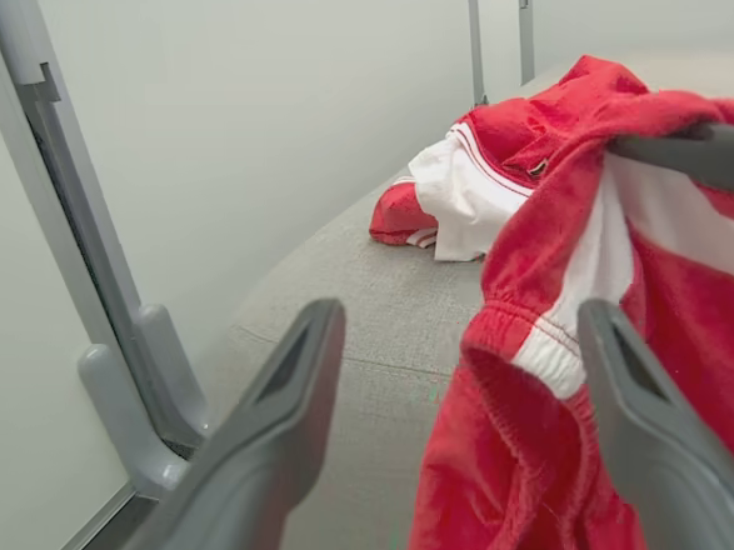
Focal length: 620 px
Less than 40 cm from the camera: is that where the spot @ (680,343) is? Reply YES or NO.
YES
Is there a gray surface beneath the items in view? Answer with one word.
Yes
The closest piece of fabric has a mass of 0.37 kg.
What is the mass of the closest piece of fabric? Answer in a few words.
0.37 kg
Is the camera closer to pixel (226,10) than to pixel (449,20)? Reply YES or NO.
YES
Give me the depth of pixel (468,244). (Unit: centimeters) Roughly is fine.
41
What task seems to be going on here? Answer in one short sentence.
A robot seems to be picking up or sorting clothes.
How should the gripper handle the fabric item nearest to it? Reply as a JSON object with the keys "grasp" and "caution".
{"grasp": "pinch a folded edge of the fabric between the fingers", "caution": "lift slowly so the cloth does not snag or slip"}
